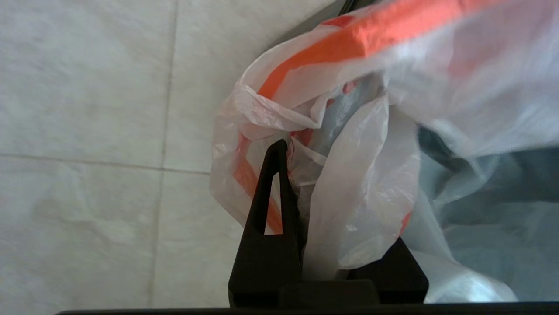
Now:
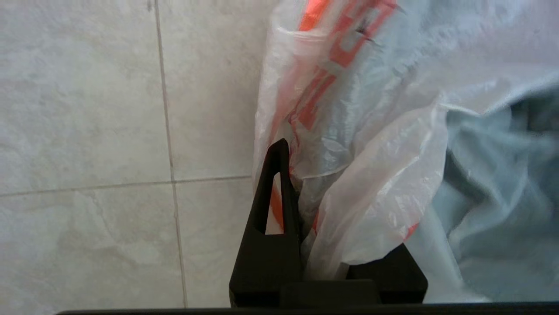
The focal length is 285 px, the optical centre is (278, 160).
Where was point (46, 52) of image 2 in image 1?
[55, 18]
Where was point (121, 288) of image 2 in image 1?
[90, 261]
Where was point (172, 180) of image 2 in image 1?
[161, 167]
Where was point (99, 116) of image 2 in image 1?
[98, 93]
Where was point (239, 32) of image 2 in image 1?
[252, 38]
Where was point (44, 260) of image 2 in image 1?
[16, 224]
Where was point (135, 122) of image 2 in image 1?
[134, 105]
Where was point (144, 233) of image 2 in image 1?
[123, 213]
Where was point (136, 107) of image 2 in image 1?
[138, 91]
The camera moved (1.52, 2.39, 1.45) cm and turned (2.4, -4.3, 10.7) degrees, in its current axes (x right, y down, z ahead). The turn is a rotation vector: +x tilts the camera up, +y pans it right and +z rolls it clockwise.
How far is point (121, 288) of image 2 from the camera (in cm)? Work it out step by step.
In image 1: (90, 261)
Lens distortion: small
With the camera's turn undone = (90, 261) rotated by (-2.4, 4.3, -10.7) degrees = (138, 301)
Shift in x = 138 - 121 = 17 px
Pixels from centre = 138 - 278 = -140 px
Depth = (focal length × move right - pixels from centre × move ahead) / shift = (285 × 1.52 - (-140) × 1.45) / 17 = (433.2 - (-203)) / 17 = 636.2 / 17 = 37.4 cm
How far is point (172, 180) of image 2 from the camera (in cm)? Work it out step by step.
In image 1: (161, 167)
Lens distortion: small
With the camera's turn undone = (161, 167) rotated by (-2.4, 4.3, -10.7) degrees = (189, 198)
Shift in y = 198 - 180 = 18 px
Pixels from centre = 198 - 160 = 38 px
Depth = (focal length × move down - pixels from centre × move ahead) / shift = (285 × 2.39 - 38 × 1.45) / 18 = (681.15 - 55.1) / 18 = 626.05 / 18 = 34.8 cm
